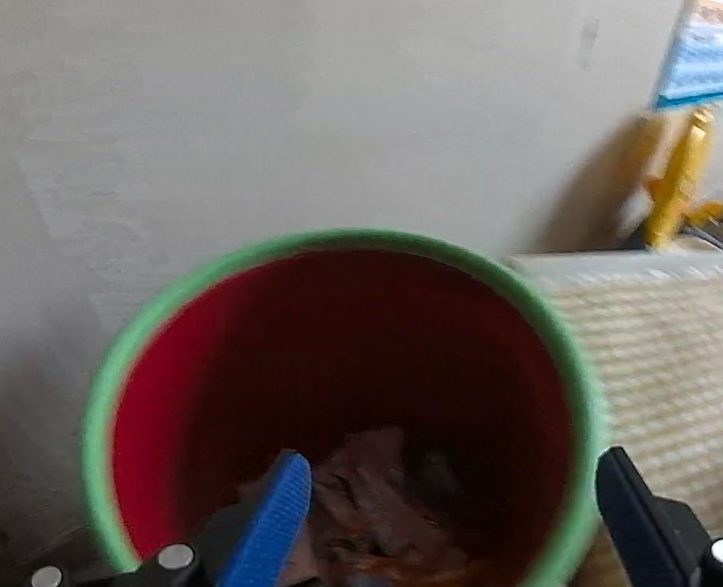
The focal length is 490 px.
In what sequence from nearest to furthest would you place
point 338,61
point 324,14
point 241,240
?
point 324,14
point 338,61
point 241,240

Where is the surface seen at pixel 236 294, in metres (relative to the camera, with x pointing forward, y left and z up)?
(0.291, 0.076, 0.000)

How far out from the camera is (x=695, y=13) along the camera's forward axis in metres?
0.465

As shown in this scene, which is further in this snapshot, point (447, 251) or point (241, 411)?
point (241, 411)

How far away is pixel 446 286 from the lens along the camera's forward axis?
27.9cm

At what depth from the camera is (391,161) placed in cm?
43.0

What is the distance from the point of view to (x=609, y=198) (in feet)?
2.271

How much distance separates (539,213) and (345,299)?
0.405m

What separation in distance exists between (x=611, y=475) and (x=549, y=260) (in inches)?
9.17

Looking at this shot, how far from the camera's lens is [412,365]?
0.340 m

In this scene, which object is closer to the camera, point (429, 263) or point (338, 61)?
point (429, 263)

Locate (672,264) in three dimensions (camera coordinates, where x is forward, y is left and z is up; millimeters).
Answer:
(304, -223, 25)

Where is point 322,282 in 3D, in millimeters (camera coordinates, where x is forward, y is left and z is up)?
(307, 24, 7)

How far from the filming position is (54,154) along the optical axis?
26.5 cm

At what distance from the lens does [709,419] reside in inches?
8.79

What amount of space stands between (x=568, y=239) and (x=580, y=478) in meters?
0.605

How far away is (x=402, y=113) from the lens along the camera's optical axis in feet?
1.303

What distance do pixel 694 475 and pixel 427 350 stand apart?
0.186m

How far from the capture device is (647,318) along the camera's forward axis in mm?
274

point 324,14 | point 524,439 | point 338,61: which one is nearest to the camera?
point 524,439

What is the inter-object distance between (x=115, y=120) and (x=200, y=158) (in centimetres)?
7.3

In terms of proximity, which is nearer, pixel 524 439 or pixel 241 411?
pixel 524 439

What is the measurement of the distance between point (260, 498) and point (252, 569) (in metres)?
0.016
